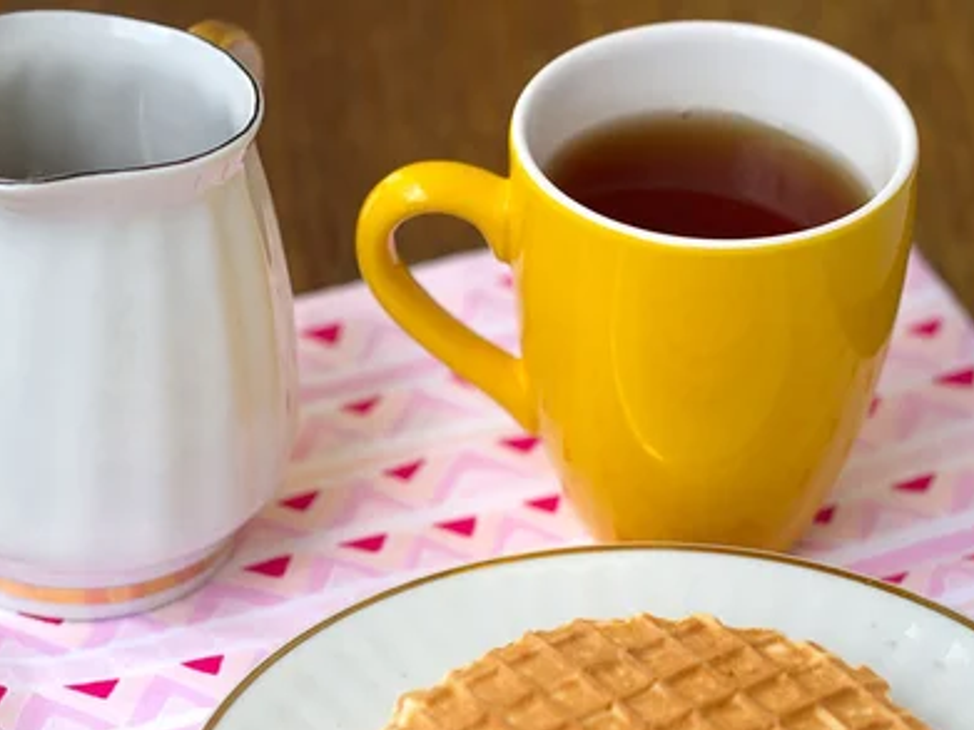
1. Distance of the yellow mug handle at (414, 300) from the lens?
About 62.0 cm
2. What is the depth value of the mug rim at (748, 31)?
About 61.9 cm
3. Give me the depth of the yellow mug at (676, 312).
About 57.2 cm
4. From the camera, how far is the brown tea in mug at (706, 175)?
About 61.8 cm
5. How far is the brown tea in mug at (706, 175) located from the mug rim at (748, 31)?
About 3.2 cm
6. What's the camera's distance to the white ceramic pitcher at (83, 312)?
About 55.3 cm
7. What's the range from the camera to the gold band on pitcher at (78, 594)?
About 59.5 cm
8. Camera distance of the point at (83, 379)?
About 55.9 cm
